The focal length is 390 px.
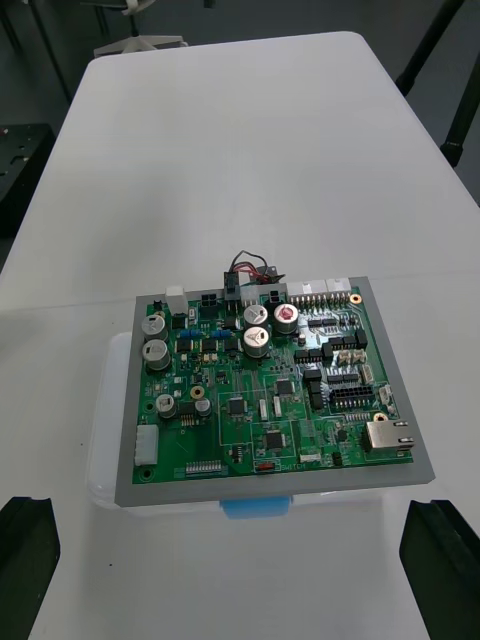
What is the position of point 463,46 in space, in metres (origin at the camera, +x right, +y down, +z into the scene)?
(1.617, -1.941, 2.747)

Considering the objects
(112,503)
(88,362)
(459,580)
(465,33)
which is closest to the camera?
(459,580)

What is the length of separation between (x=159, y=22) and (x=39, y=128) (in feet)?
7.136

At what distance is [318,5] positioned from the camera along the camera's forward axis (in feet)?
11.048

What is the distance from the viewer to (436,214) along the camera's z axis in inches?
22.55

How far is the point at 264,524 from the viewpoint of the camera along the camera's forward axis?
35.1cm

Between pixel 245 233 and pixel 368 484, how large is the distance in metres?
0.416

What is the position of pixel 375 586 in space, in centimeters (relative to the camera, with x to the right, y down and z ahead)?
(11.5, 21.7, 31.8)

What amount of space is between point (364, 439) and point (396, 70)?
10.056 ft

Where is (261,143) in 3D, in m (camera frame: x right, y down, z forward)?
(0.050, -0.327, 0.721)

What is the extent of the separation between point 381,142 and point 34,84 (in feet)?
9.627

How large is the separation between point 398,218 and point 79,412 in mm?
500

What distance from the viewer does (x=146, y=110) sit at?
83.0 centimetres

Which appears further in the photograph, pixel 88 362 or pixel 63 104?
pixel 63 104

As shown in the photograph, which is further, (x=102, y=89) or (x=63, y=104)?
(x=63, y=104)

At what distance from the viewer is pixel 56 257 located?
0.573 meters

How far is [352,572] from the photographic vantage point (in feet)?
1.065

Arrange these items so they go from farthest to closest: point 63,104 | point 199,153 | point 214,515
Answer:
point 63,104 > point 199,153 > point 214,515

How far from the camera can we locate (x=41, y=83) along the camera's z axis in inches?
107.10

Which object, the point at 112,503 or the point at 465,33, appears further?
the point at 465,33

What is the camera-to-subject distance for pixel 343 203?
602 mm

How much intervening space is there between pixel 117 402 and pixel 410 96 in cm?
279.4

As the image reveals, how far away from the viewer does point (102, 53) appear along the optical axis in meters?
2.816
